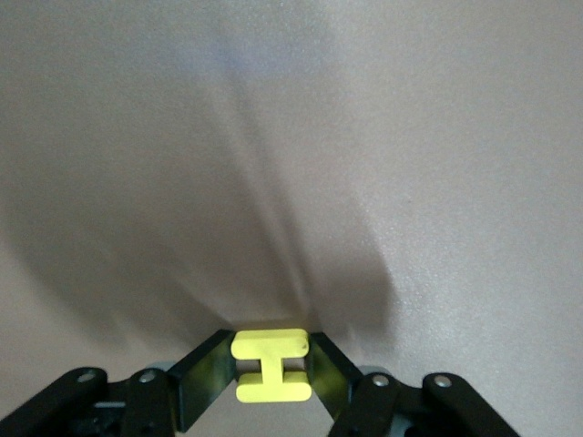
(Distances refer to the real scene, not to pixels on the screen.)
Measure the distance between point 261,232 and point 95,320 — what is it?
0.082 meters

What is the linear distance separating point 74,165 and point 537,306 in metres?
0.192

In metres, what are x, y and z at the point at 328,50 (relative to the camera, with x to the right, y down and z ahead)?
(0.012, -0.061, 0.124)

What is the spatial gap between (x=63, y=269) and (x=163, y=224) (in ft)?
0.156

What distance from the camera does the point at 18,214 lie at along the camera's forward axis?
0.459 feet

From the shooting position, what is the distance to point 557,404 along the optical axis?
150mm

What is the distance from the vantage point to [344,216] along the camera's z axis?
0.136 meters

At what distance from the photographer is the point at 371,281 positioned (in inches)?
5.56

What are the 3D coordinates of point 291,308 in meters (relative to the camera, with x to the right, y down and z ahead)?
(-0.001, 0.035, 0.144)

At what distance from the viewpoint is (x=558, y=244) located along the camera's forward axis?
0.445 feet

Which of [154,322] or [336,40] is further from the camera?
[154,322]

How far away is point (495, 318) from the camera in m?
0.143

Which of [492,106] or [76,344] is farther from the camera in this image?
[76,344]

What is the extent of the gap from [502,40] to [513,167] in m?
0.045

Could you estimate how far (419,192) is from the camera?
5.24 inches

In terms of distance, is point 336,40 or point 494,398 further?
point 494,398

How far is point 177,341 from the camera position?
149 millimetres
